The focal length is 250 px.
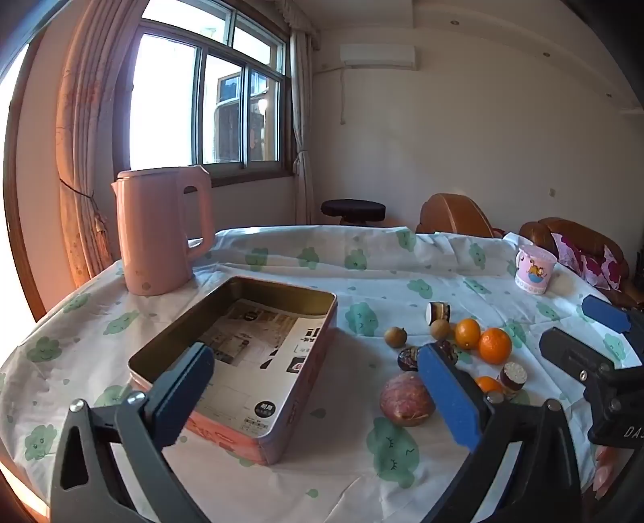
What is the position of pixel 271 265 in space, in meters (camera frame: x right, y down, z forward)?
(-0.080, -0.018, 0.445)

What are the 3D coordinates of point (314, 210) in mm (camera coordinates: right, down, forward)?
(-2, -675, 2508)

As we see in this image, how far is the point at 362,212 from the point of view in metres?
2.039

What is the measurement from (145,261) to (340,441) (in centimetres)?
38.3

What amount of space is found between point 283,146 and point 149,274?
2169mm

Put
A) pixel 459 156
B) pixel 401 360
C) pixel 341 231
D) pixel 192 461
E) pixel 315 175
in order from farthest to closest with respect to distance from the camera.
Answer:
pixel 315 175 → pixel 459 156 → pixel 341 231 → pixel 401 360 → pixel 192 461

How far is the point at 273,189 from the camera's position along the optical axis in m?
2.023

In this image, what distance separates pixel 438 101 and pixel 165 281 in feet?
8.952

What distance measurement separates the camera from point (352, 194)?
248.9 cm

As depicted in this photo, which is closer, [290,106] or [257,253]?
[257,253]

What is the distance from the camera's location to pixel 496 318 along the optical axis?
29.9 cm

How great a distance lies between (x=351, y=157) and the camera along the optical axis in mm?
2341

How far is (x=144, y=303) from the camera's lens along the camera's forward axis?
0.330 meters

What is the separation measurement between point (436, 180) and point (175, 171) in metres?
2.462

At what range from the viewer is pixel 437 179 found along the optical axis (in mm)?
2144

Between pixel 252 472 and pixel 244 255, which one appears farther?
pixel 244 255

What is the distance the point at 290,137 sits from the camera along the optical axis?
2.124 meters

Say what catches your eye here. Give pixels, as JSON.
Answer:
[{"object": "tin", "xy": [305, 357]}]
